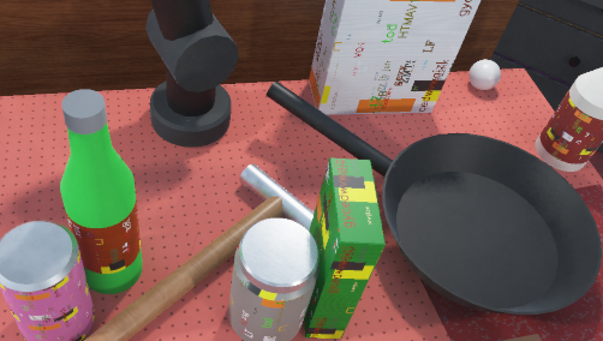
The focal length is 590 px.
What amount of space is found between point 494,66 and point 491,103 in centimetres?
5.2

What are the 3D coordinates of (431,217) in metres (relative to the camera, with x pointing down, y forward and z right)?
(0.055, 0.696, 0.150)

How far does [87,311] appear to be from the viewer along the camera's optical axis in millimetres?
524

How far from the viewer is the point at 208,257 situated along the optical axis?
0.592 meters

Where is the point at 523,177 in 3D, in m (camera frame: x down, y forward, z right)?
(0.008, 0.735, 0.268)

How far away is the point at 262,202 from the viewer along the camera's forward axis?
0.678 m

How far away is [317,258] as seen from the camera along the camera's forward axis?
0.500m

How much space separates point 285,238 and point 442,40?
353 millimetres

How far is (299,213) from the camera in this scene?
64.5 centimetres

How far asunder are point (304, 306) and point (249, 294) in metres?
0.057

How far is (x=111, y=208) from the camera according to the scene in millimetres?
477

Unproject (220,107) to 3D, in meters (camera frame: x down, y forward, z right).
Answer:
(-0.077, 0.717, -0.099)

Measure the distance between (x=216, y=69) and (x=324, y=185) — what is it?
0.208 m

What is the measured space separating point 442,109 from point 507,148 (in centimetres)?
12.2

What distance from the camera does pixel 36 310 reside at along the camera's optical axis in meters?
0.466

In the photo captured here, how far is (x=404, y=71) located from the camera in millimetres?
749

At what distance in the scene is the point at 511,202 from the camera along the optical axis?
730 millimetres
